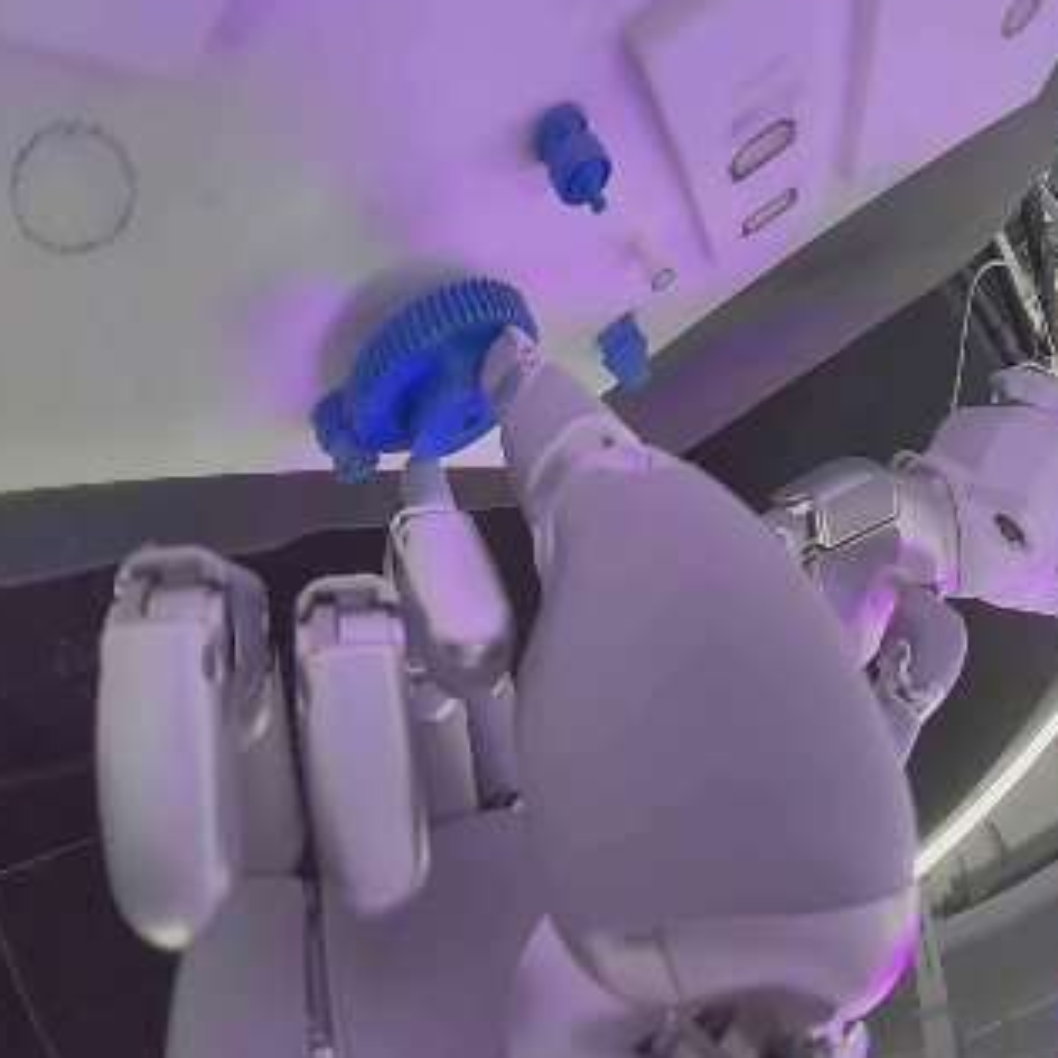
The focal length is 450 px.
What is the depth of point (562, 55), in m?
0.07
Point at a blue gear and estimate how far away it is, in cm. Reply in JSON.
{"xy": [418, 384], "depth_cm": 12.4}
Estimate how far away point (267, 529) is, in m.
0.20
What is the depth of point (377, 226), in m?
0.09
